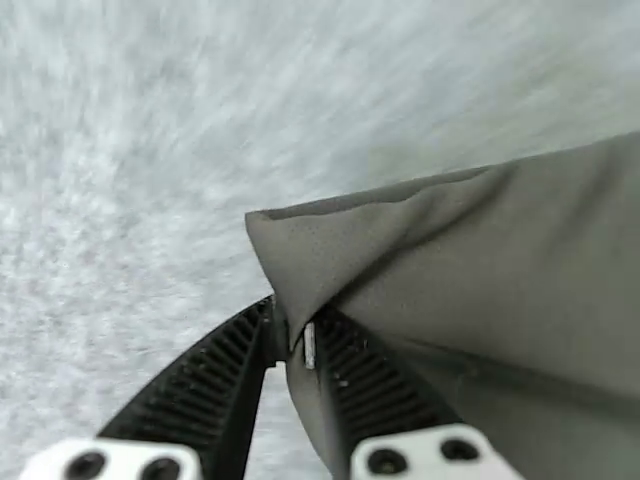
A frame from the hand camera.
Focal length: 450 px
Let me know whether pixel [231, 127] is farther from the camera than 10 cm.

Yes

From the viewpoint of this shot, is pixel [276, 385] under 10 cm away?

No

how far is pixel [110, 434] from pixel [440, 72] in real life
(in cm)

15.9 cm

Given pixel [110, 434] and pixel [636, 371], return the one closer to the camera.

Pixel [110, 434]

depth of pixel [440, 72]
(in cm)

17.3 cm

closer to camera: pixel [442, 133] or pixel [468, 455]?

Pixel [468, 455]

